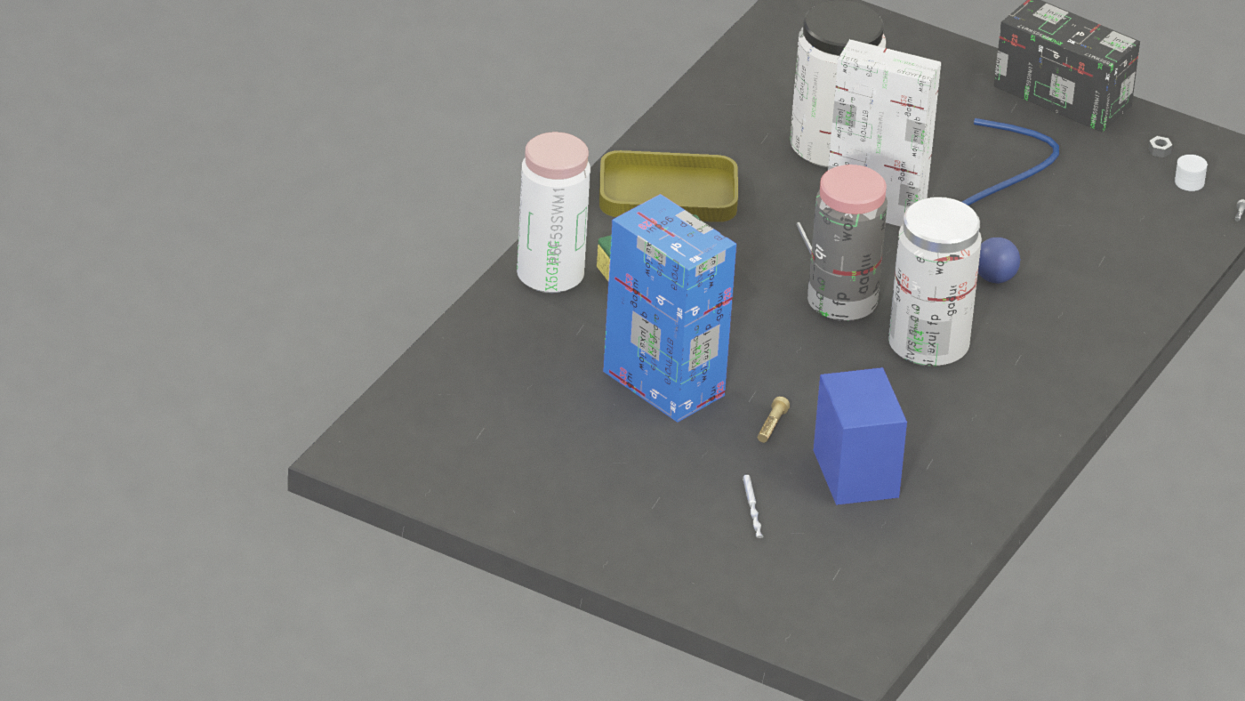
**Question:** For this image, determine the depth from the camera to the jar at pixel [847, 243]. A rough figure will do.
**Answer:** About 4.9 metres.

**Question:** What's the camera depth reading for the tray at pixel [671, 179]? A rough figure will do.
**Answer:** About 5.1 metres.

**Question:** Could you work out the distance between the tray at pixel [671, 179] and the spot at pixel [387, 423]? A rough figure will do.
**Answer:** About 0.5 metres.

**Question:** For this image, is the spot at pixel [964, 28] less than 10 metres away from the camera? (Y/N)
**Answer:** Y.

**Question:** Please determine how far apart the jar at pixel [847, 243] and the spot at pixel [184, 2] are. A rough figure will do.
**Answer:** About 2.2 metres.

